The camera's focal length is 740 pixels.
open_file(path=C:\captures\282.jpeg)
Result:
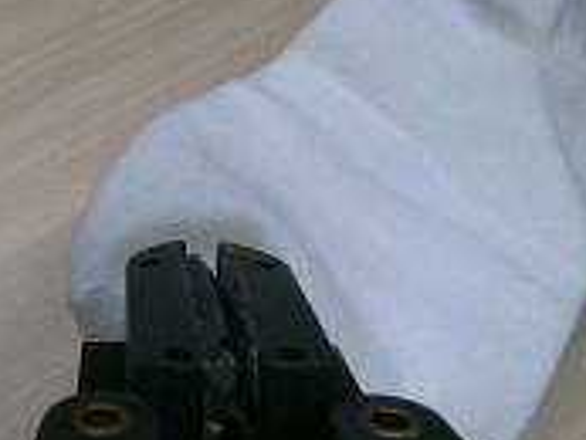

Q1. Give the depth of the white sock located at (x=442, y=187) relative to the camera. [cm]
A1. The camera is 15.1 centimeters from the white sock located at (x=442, y=187).

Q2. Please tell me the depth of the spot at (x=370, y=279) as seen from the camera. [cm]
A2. Somewhere near 12.3 centimeters.

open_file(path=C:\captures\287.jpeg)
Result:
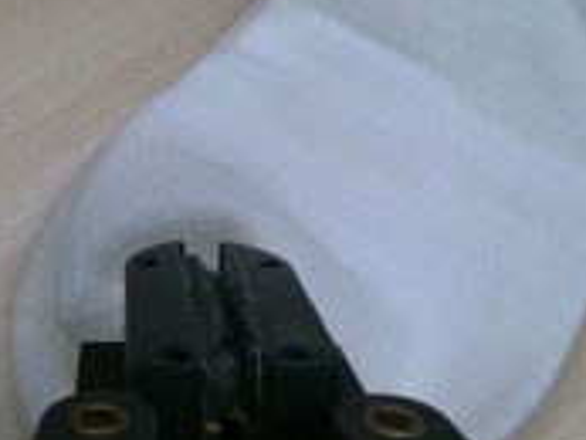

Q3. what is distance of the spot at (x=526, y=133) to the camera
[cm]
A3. The depth is 17.0 centimeters.

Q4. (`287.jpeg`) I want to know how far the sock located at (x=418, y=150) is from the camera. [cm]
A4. I'd estimate 15.8 centimeters.

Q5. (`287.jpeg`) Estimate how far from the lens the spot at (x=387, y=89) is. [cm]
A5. 16.6 centimeters, roughly.

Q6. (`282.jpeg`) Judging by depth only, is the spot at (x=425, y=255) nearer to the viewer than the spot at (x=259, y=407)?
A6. No

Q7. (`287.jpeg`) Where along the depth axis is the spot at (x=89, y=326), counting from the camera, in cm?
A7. That's 10.3 centimeters.

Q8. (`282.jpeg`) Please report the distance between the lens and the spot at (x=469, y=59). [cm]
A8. Roughly 17.6 centimeters.

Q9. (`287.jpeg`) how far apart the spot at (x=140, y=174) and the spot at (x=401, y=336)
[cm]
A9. About 5.1 centimeters, straight-line.

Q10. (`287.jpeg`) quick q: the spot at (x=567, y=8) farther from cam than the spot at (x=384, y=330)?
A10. Yes

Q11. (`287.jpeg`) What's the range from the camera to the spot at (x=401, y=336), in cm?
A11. I'd say 12.6 centimeters.

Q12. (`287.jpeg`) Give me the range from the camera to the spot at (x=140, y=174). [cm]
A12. It's about 12.5 centimeters away.

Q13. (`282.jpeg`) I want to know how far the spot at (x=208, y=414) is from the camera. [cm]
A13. The camera is 7.8 centimeters from the spot at (x=208, y=414).

